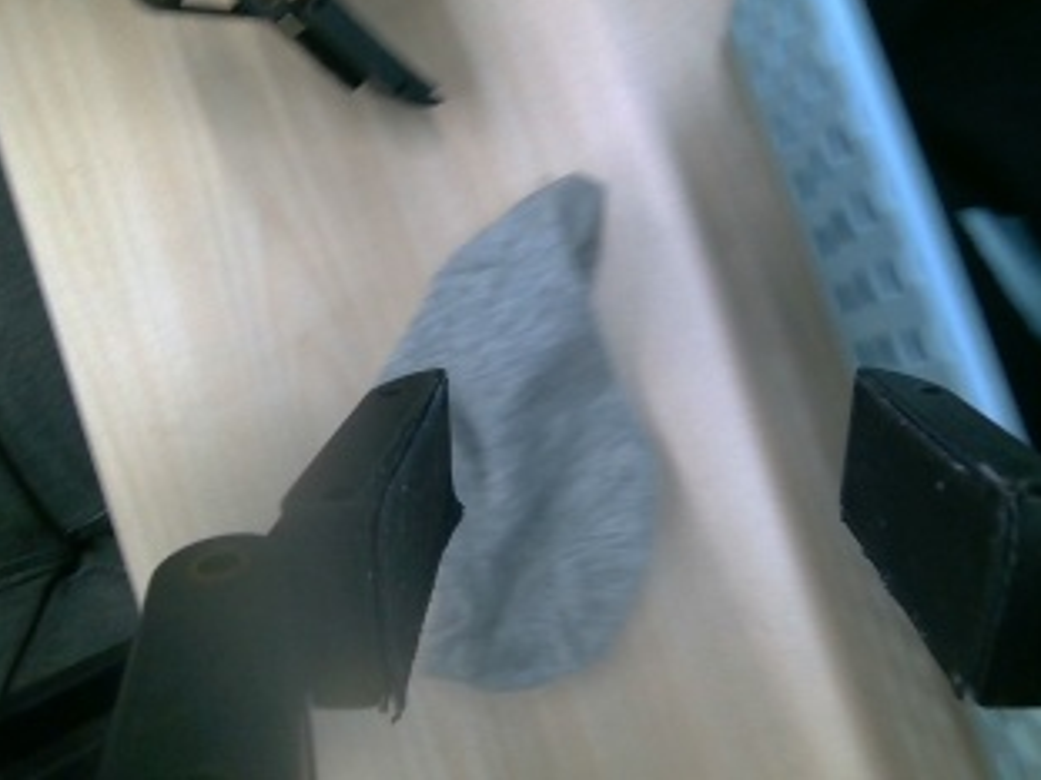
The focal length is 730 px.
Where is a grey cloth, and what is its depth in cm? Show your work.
Pixel: (553, 456)
Opposite edges: (495, 225), (554, 676)
Span in the image = √((554 − 495)² + (676 − 225)²) = 455 px
Physical span ≈ 12.7 cm
Distance = focal length × physical span / span in the image = 730 × 12.7 / 455 = 20.4 cm
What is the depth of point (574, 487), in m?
0.204
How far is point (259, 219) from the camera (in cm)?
21.2
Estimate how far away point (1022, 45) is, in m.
0.188
